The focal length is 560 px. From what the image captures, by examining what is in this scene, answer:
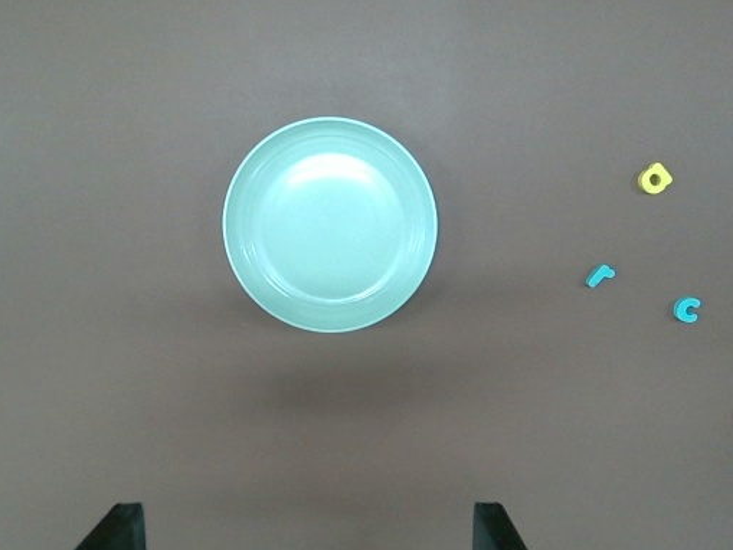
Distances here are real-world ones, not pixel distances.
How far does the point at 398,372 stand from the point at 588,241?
22.5cm

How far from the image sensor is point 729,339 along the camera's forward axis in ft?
1.860

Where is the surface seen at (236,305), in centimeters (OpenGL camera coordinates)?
(-12.9, -3.1, -55.1)

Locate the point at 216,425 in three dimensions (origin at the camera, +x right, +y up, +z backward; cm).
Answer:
(-15.6, -15.7, -56.9)

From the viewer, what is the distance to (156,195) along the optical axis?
53.3 centimetres

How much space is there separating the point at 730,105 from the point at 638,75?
0.299ft

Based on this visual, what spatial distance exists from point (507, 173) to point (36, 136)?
1.470 ft

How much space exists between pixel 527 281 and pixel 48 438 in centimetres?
52.2

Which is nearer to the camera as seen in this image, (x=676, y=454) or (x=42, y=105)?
(x=42, y=105)

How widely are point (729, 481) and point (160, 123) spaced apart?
0.686 metres

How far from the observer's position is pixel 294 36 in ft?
1.690

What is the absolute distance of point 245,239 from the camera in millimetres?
526

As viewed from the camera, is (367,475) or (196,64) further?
(367,475)

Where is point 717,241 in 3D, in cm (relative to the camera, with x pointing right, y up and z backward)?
(34.0, 3.2, -55.2)

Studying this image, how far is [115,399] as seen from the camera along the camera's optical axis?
0.563m

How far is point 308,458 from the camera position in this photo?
0.576 metres

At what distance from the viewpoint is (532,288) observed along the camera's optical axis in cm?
55.5

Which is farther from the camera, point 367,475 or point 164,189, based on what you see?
point 367,475

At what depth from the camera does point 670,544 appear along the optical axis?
60.0 centimetres

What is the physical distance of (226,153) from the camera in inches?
20.84

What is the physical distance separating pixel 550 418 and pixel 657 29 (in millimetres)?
380
